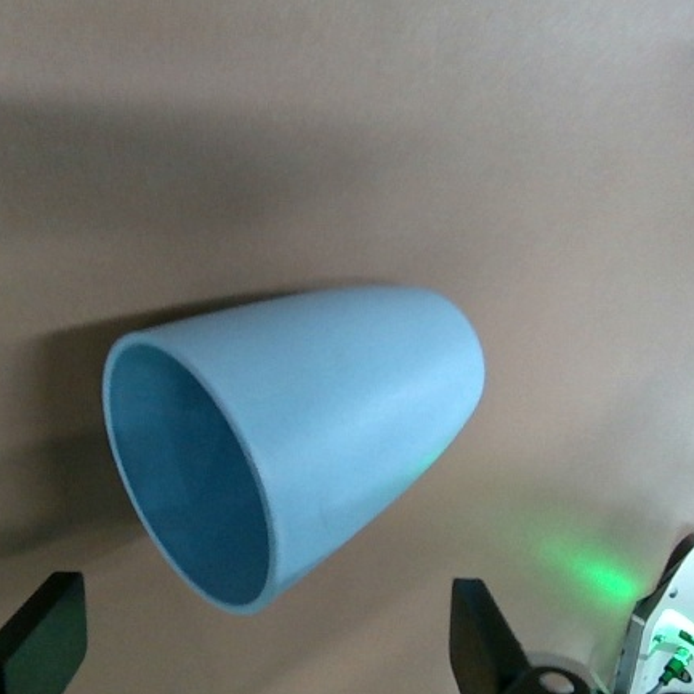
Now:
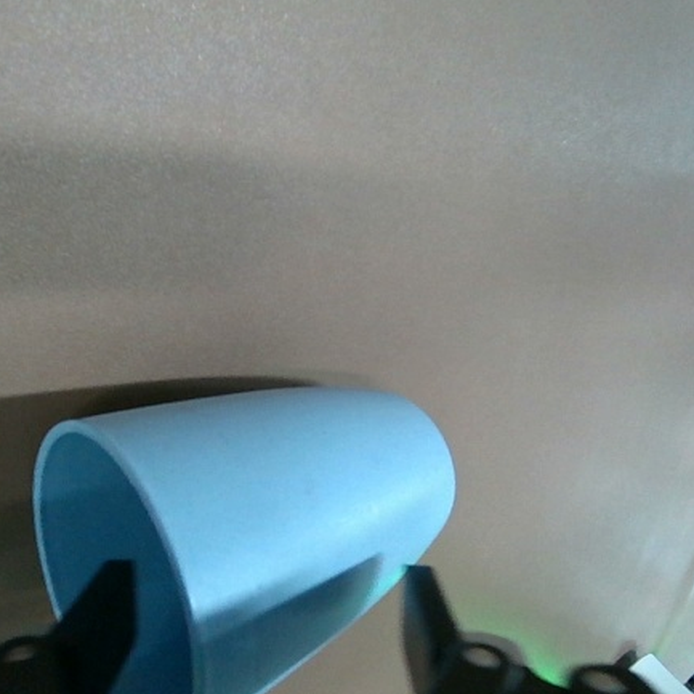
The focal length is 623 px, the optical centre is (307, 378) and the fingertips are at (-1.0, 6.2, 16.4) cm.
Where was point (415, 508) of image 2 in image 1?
[448, 389]
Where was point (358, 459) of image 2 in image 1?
[388, 344]
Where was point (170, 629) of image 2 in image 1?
[240, 504]
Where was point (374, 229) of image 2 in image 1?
[378, 145]
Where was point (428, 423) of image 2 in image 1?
[453, 310]
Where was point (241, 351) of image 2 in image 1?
[274, 266]
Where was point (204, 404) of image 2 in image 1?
[248, 309]
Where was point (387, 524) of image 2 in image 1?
[419, 404]
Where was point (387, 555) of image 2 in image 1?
[423, 433]
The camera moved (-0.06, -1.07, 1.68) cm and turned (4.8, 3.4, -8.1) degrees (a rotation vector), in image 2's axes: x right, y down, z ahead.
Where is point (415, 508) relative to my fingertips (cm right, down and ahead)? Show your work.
In image 1: (448, 389)
Lens distortion: small
Corrected for the turn = (448, 389) rotated by (-4.8, -3.4, 8.1) degrees = (404, 458)
Disparity in y = 458 - 508 = -50 px
Pixels from centre = 458 - 378 = 80 px
Depth = (focal length × move down - pixels from centre × move ahead) / disparity = (623 × (-1.07) - 80 × 1.68) / (-50) = (-666.61 - 134.4) / (-50) = -801.01 / (-50) = 16.0 cm
Right of the camera = (x - centre x) × depth / focal length = (415 - 307) × 16.0 / 623 = 2.8 cm
Down from the camera = (y - centre y) × depth / focal length = (508 - 378) × 16.0 / 623 = 3.3 cm
Offset = (right, down, depth) - fingertips = (2.8, 3.3, 16.0) - (-1.0, 6.2, 16.4) = (3.8, -2.9, -0.4) cm
Is that point where the fingertips would close? no
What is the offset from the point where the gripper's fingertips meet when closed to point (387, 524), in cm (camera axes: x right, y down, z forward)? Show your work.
In image 1: (419, 404)
Lens distortion: small
Corrected for the turn = (419, 404) rotated by (-4.8, -3.4, 8.1) degrees = (374, 469)
Disparity in y = 469 - 524 = -55 px
Pixels from centre = 469 - 378 = 91 px
Depth = (focal length × move down - pixels from centre × move ahead) / disparity = (623 × (-1.07) - 91 × 1.68) / (-55) = (-666.61 - 152.88) / (-55) = -819.49 / (-55) = 14.9 cm
Right of the camera = (x - centre x) × depth / focal length = (387 - 307) × 14.9 / 623 = 1.9 cm
Down from the camera = (y - centre y) × depth / focal length = (524 - 378) × 14.9 / 623 = 3.5 cm
Offset = (right, down, depth) - fingertips = (1.9, 3.5, 14.9) - (-1.0, 6.2, 16.4) = (2.9, -2.7, -1.5) cm
Is that point where the fingertips would close? no
